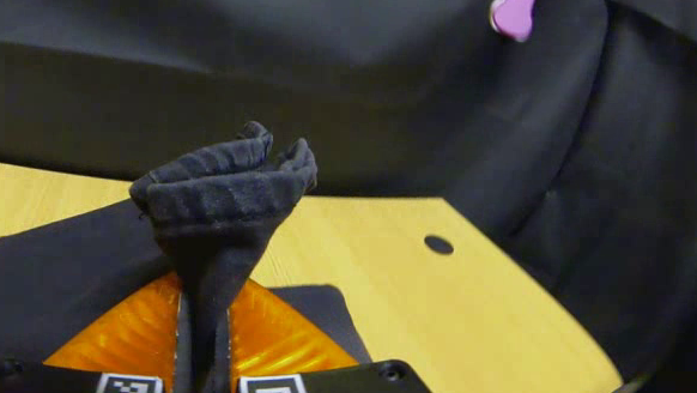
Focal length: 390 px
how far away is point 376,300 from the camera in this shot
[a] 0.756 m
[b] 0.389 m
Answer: b
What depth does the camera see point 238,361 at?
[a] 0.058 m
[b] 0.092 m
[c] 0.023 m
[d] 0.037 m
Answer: b
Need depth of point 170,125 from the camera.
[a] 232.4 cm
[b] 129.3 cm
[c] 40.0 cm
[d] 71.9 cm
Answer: c
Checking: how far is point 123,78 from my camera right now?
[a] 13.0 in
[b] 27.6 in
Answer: a
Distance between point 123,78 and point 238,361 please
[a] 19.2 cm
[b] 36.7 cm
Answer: b
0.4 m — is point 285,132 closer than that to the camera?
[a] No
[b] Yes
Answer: a
